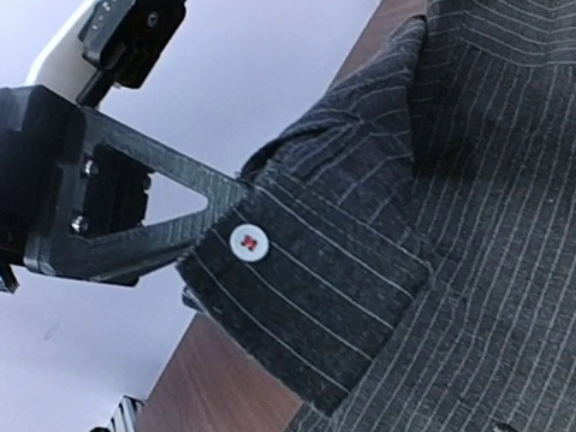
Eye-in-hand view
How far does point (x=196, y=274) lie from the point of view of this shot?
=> About 13.8 cm.
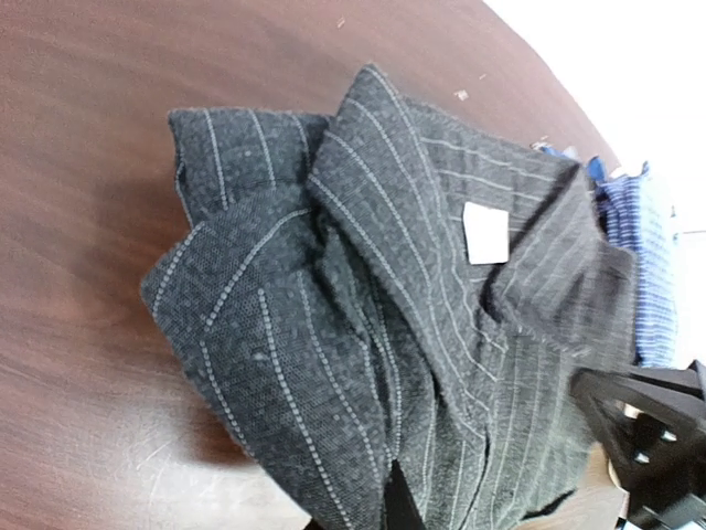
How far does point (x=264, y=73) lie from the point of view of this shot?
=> About 20.8 cm.
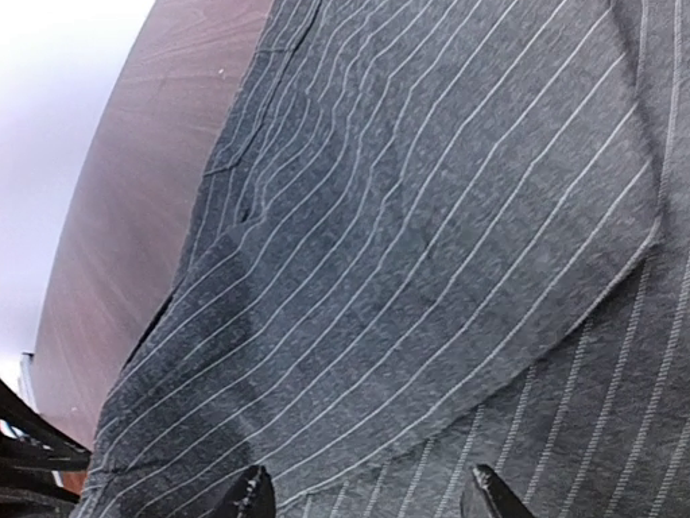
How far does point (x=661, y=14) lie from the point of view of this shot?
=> About 10.3 cm.
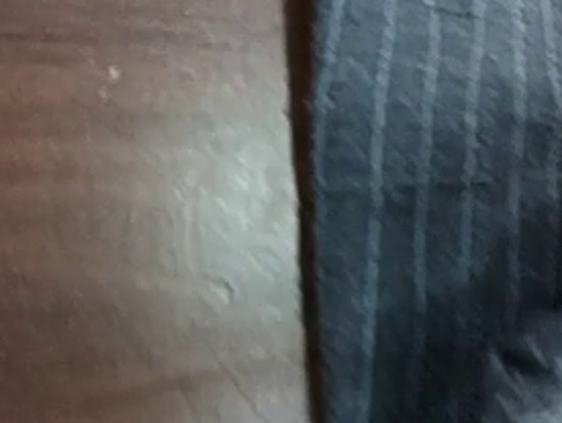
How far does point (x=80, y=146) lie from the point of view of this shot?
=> About 13.1 cm.
